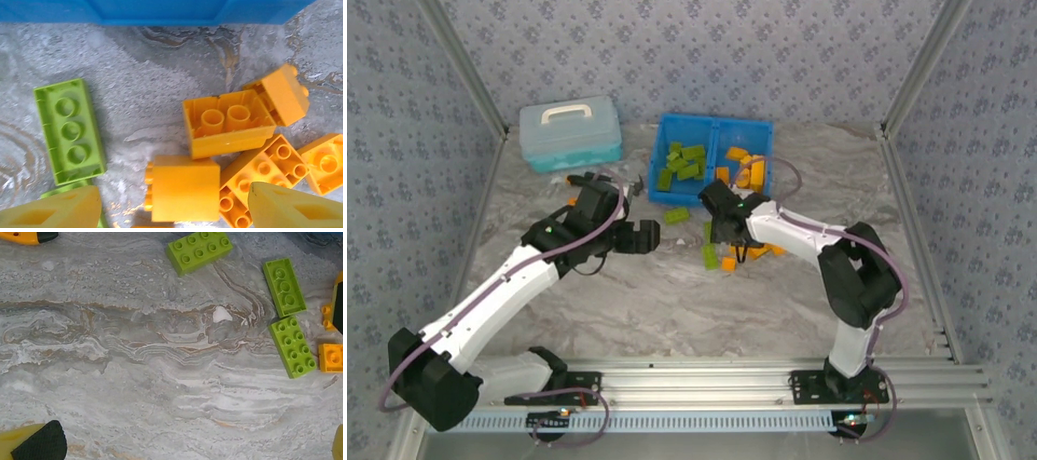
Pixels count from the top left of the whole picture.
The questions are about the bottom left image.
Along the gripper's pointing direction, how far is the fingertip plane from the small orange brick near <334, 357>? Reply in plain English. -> Along where the gripper points, the separation between its tips and the small orange brick near <334, 357> is 0.208 m.
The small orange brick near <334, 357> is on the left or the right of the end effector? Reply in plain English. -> Relative to my fingers, the small orange brick near <334, 357> is on my right.
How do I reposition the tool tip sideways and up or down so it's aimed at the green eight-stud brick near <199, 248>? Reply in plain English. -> For a straight-on approach to the green eight-stud brick near <199, 248>, shift the end effector 0.004 m to the right and 0.027 m up.
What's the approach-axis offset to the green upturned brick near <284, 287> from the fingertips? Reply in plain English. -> In the pointing direction, the distance still to close between the jaws and the green upturned brick near <284, 287> is 0.243 m.
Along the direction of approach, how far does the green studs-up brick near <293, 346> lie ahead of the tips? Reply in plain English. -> The green studs-up brick near <293, 346> lies ahead of the gripper tips, along the gripper axis, by 0.202 m.
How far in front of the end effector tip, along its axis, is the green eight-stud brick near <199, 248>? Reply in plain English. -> The axial distance from the jaws to the green eight-stud brick near <199, 248> is 0.227 m.
